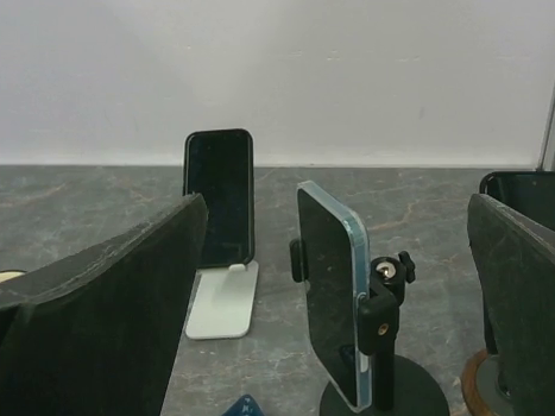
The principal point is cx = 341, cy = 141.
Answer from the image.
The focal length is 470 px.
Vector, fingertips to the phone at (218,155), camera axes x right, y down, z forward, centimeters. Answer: (-13.3, -0.6, 36.1)
